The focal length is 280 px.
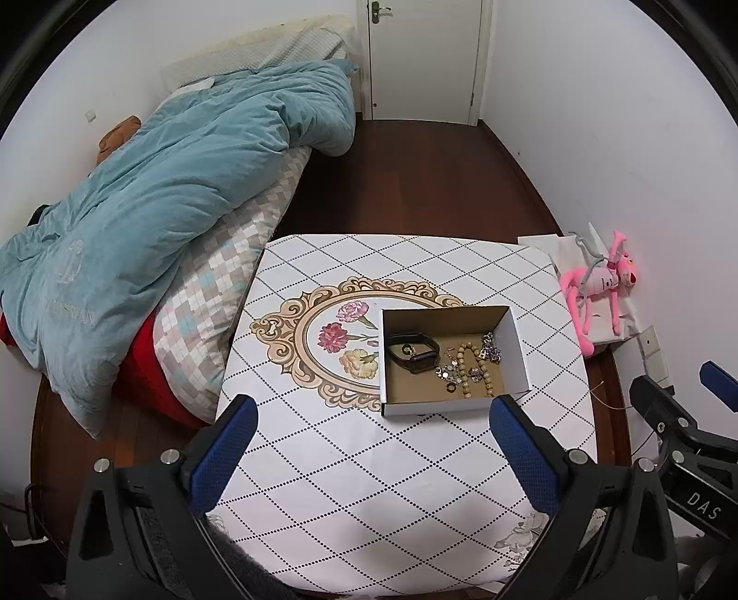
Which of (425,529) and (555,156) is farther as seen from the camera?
(555,156)

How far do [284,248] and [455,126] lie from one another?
208.0cm

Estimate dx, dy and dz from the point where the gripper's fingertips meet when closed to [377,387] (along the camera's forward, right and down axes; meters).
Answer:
(0.237, 0.008, 0.063)

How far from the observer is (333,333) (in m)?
0.411

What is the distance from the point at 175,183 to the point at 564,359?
28.36 inches

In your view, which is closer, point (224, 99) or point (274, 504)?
point (274, 504)

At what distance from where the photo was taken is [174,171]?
37.6 cm

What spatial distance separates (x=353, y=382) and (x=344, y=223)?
95.4cm

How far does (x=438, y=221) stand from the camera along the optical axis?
119.1cm

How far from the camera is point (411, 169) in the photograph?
56.13 inches

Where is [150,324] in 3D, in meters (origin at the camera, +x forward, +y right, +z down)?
(0.360, -0.363, 0.017)

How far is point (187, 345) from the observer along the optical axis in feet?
1.239

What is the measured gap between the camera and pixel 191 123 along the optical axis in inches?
28.36

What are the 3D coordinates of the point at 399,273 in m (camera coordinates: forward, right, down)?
(0.466, 0.046, -0.067)

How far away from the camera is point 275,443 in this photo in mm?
327

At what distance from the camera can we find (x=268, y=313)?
17.00 inches

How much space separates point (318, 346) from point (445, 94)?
2203 mm

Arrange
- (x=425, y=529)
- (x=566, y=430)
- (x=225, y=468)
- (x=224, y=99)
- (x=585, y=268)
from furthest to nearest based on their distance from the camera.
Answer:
1. (x=224, y=99)
2. (x=585, y=268)
3. (x=566, y=430)
4. (x=425, y=529)
5. (x=225, y=468)

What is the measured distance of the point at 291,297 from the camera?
447mm

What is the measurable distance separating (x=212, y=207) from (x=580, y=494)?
1.854ft

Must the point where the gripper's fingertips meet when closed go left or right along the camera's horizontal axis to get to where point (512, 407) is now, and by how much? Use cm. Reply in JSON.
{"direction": "right", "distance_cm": 5.4}

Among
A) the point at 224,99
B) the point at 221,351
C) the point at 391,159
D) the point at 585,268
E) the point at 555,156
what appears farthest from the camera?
the point at 391,159

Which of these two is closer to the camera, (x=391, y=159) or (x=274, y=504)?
(x=274, y=504)

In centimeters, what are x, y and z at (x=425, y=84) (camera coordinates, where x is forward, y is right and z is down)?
(157.3, 39.7, -170.5)

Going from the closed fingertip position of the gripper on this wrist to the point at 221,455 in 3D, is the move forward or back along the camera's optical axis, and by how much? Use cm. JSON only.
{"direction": "back", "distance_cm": 5.6}

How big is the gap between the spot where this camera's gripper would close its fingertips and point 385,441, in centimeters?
23.5

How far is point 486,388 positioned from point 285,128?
2.377 ft
